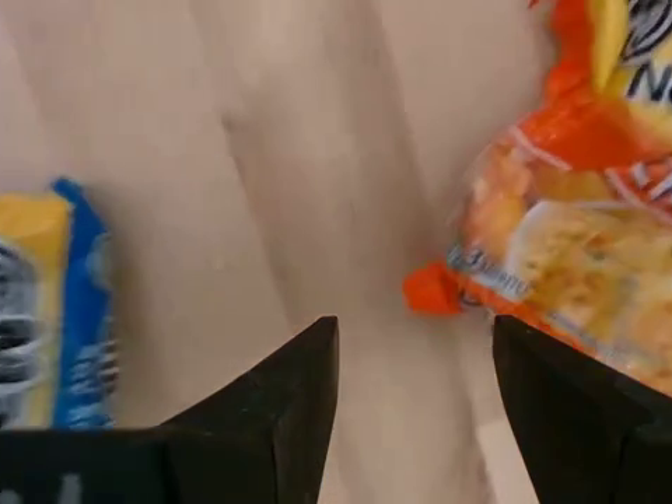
Does the hand's line of travel pass the orange packet @ x=662, y=226 at a distance of 4 centimeters or less?
No

Need the vertical delta between the gripper's pointing axis and the blue packet @ x=11, y=329 in tool coordinates.
Relative to where the jaws point in the wrist view, the blue packet @ x=11, y=329 is 0.5 centimeters up.

How far must I translate sideways so my jaws align with the blue packet @ x=11, y=329?
The lateral offset of the blue packet @ x=11, y=329 from the gripper fingertips is 9.2 centimeters left.

Given the gripper's current pointing direction, how far ahead of the fingertips is the orange packet @ x=662, y=226?
Moving straight along its axis, the tool tip reaches the level of the orange packet @ x=662, y=226 after 1.4 centimeters.

